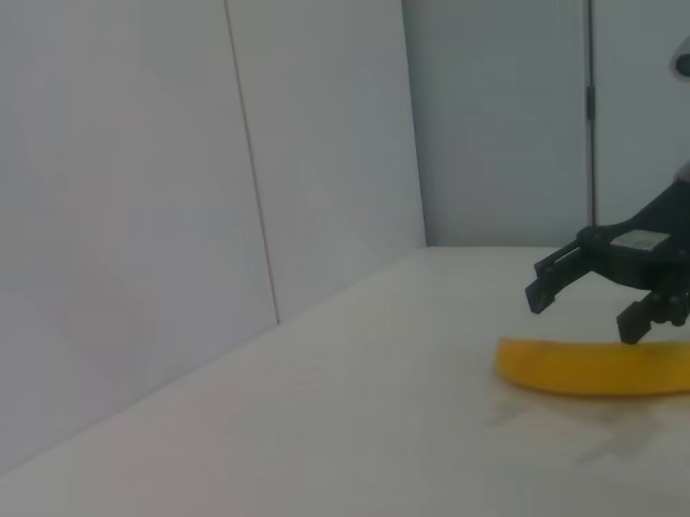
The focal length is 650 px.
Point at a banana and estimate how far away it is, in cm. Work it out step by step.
Location: (587, 366)
Edges: (592, 397), (593, 343)
Apparent size = √((593 - 592)² + (397 - 343)²) = 54 px
True size ≈ 3.9 cm
Depth = focal length × true size / apparent size = 650 × 3.9 / 54 = 46.9 cm
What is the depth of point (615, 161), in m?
0.84
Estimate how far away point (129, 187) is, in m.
0.56
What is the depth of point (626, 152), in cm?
82.8
